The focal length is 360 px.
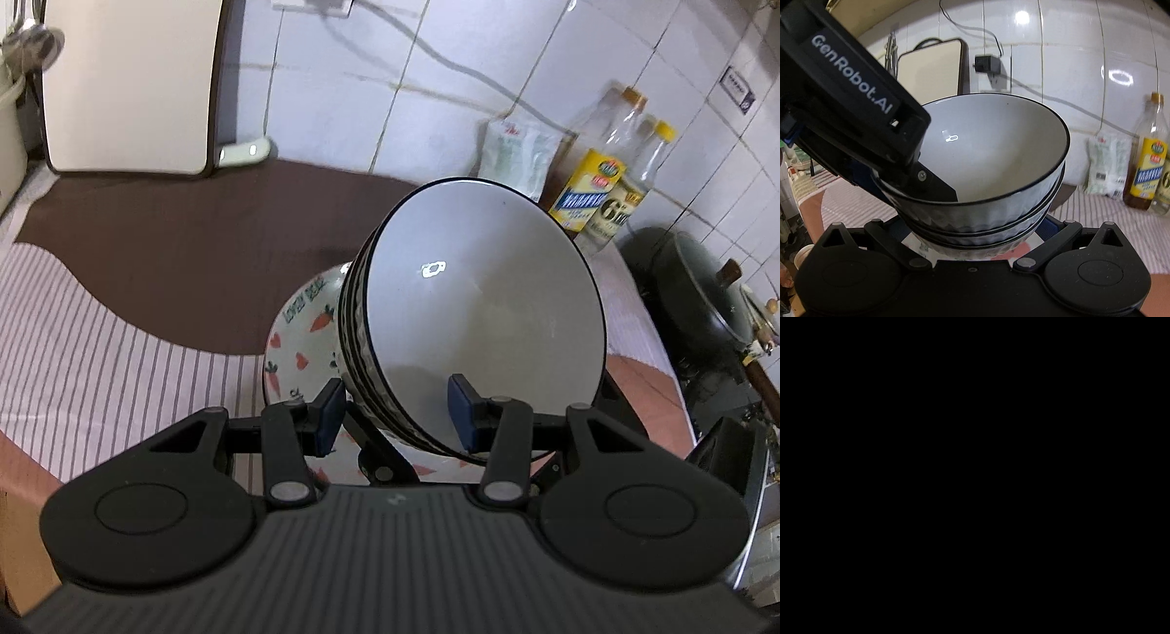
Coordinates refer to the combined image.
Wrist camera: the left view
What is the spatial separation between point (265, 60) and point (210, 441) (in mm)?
412

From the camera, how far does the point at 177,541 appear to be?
0.04 m

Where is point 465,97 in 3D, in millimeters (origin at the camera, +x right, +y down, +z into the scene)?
(93, -251, 386)

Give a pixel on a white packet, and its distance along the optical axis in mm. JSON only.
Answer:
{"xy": [516, 156], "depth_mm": 420}

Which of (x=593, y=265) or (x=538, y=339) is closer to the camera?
(x=538, y=339)

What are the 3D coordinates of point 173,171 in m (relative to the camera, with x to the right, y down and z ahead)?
(-0.256, -0.158, 0.359)

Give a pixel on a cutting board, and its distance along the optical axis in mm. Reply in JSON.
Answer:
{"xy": [132, 83], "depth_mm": 270}

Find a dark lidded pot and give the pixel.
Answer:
[702, 288]

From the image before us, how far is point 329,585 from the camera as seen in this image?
1.53 inches

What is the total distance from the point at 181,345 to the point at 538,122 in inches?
18.71

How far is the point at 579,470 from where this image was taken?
0.06 metres

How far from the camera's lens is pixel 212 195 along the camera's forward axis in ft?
1.18

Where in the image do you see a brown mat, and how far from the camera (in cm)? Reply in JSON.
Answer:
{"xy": [195, 254], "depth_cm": 31.0}

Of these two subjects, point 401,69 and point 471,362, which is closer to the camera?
point 471,362

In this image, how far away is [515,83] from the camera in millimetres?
365

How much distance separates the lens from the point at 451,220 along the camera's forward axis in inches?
7.02

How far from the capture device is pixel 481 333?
0.19 m

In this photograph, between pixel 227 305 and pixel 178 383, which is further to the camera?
pixel 227 305

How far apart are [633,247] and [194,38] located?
0.79m

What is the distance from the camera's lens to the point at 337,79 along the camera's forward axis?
0.36 m

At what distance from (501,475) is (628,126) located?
0.49 m
